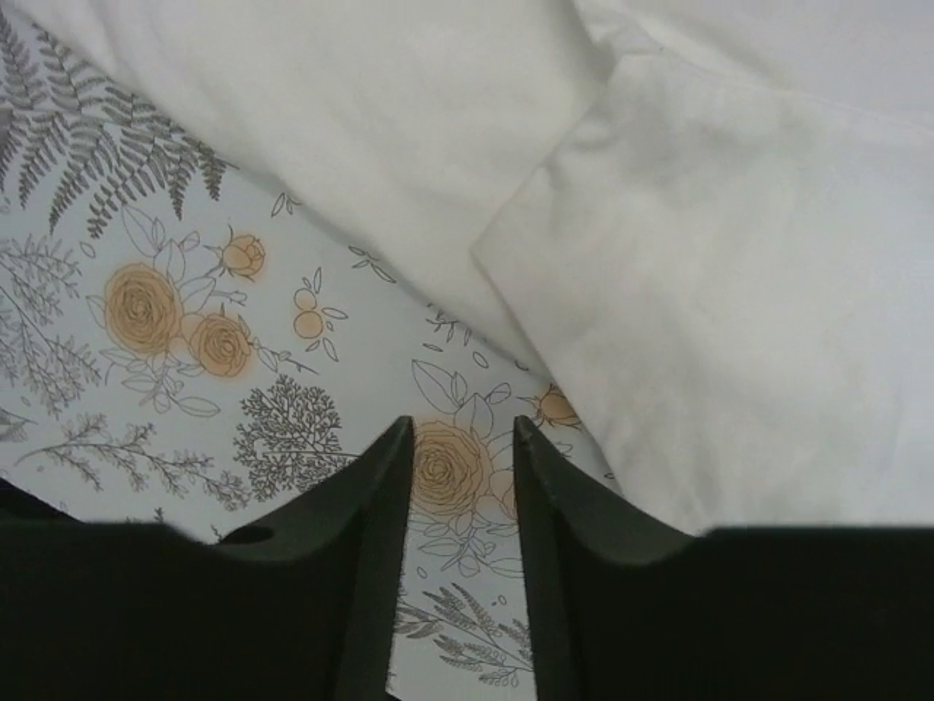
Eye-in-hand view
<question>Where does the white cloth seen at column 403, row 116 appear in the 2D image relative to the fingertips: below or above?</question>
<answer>above</answer>
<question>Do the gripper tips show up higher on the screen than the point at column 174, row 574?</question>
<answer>yes</answer>
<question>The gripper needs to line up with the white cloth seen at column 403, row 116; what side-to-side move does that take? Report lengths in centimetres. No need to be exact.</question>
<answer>left by 2</answer>
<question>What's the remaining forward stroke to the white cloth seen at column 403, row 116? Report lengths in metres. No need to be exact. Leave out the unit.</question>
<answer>0.12</answer>
